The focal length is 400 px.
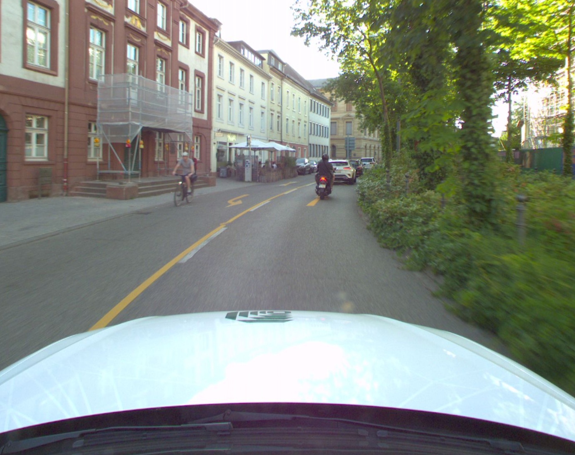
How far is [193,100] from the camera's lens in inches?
980

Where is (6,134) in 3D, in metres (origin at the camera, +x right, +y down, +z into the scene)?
(-9.45, -2.98, 12.36)

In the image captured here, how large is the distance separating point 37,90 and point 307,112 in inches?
1909

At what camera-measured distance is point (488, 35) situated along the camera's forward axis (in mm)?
4817

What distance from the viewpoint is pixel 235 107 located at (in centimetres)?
3262

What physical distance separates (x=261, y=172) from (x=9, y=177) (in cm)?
1662

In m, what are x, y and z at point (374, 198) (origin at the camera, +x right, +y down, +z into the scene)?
(1.95, -0.68, 9.42)

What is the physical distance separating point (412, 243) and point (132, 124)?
1307 cm

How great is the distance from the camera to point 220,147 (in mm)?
34126

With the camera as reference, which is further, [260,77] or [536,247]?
[260,77]

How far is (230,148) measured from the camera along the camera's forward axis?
108ft

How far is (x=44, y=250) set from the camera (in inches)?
272

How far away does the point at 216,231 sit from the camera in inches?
337

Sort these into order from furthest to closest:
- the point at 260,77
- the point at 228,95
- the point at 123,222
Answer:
the point at 260,77
the point at 228,95
the point at 123,222

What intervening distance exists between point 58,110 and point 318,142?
53.6 m

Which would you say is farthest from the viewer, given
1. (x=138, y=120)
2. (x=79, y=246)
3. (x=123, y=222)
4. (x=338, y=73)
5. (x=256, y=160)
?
(x=256, y=160)

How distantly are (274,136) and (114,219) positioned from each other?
36217 millimetres

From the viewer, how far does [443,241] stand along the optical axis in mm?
5546

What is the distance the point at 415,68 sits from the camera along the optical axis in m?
10.3

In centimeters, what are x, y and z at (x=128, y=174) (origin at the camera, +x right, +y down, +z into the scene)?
(-783, -251, 1896)

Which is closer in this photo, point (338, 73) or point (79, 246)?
point (79, 246)

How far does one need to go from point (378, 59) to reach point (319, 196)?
9.85 metres

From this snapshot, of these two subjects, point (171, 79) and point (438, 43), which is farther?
point (171, 79)
